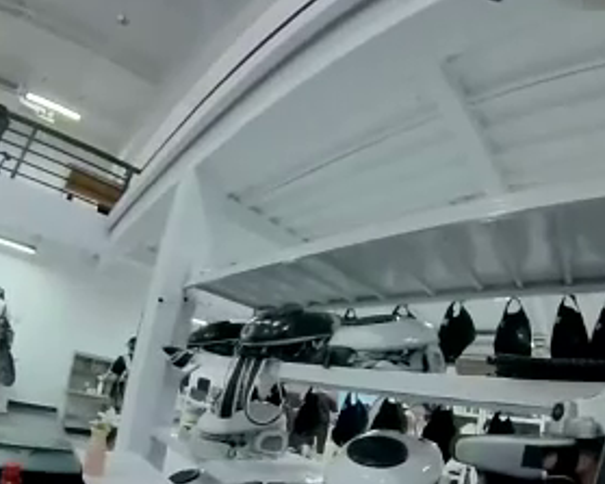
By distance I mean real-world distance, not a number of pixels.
Measure the straight-line distance from pixel (510, 135) to pixel (76, 200). A rough figure will do. Spell it out. Answer: Four hundred sixty-two centimetres
Depth-wise, how much farther is pixel (76, 200) than pixel (510, 135)? A rough figure will do. Spell it out. Answer: Two hundred seven centimetres
I need the actual distance from pixel (354, 200) to pixel (439, 246), not the on-screen one. A rough figure will do. Spell it out. Answer: One hundred seventy-six centimetres
From the camera's point of view, is pixel (439, 246) or pixel (152, 72) farther away? Answer: Pixel (152, 72)
Pixel (354, 200) closer than pixel (224, 424)? Yes or no? Answer: No
